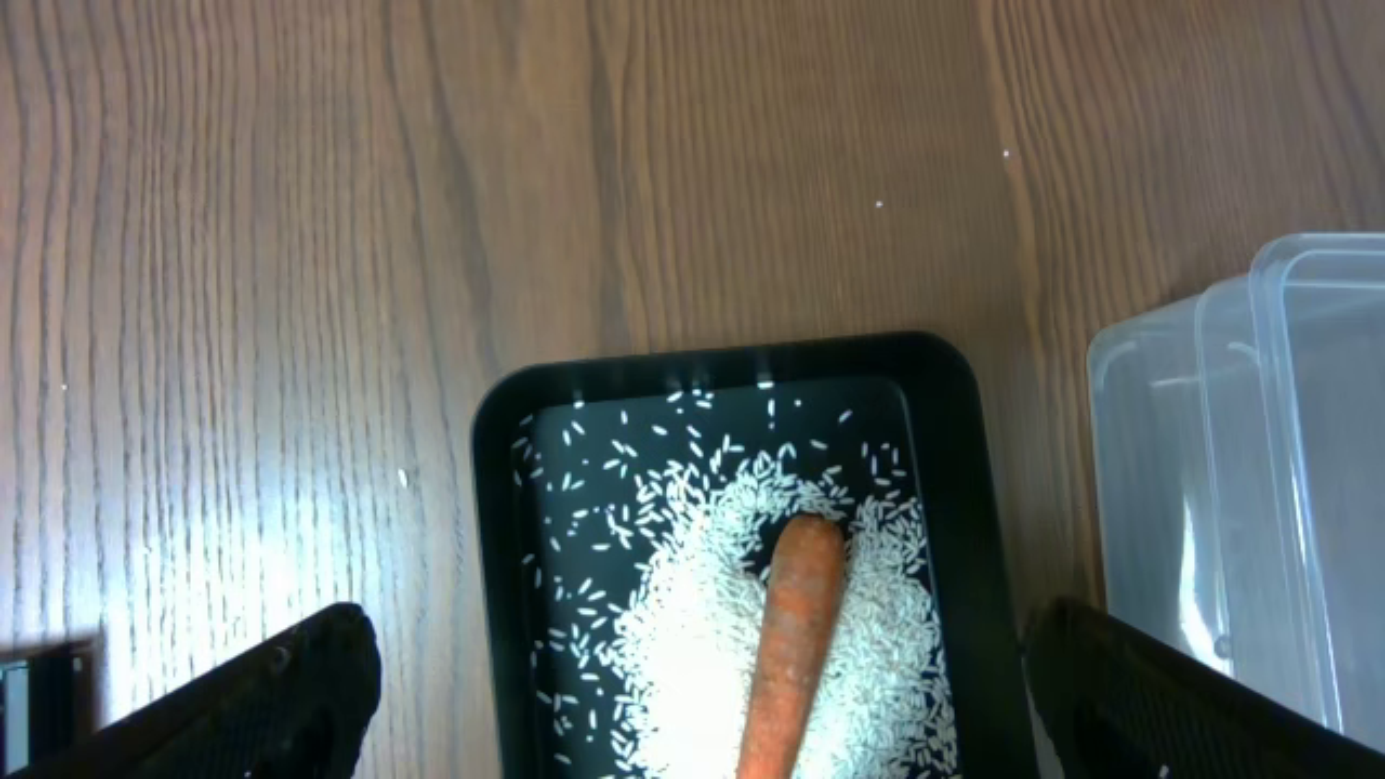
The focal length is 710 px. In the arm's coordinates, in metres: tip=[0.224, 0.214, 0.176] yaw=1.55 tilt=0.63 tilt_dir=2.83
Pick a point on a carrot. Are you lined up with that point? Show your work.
Carrot: pixel (810, 550)
Spot straight below the gripper: (598, 542)
Offset right in the image ≈ 0.077 m
Offset up in the image ≈ -0.001 m
Image right, in the arm's axes = (cos(yaw), sin(yaw)) = (cos(1.55), sin(1.55)) = (0.021, 1.000)
Image up, in the arm's axes = (-sin(yaw), cos(yaw)) = (-1.000, 0.021)
Move = offset right × image right + offset up × image up = 0.077 × (0.021, 1.000) + (-0.001) × (-1.000, 0.021) = (0.003, 0.077) m
Target = tip + move = (0.224, 0.214) + (0.003, 0.077) = (0.227, 0.291) m
Length of the move = √(0.003² + 0.077²) = 0.077 m
Lined up (within 0.02 m)? 0.077 ≥ 0.02, so no
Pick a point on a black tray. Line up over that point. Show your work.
Black tray: pixel (905, 366)
Spot straight below the gripper: (598, 542)
Offset right in the image ≈ 0.124 m
Offset up in the image ≈ 0.073 m
Image right, in the arm's axes = (cos(yaw), sin(yaw)) = (cos(1.55), sin(1.55)) = (0.021, 1.000)
Image up, in the arm's axes = (-sin(yaw), cos(yaw)) = (-1.000, 0.021)
Move = offset right × image right + offset up × image up = 0.124 × (0.021, 1.000) + 0.073 × (-1.000, 0.021) = (-0.070, 0.126) m
Target = tip + move = (0.224, 0.214) + (-0.070, 0.126) = (0.154, 0.340) m
Length of the move = √((-0.070)² + 0.126²) = 0.144 m
Already lined up (within 0.02 m)? 0.144 ≥ 0.02, so no
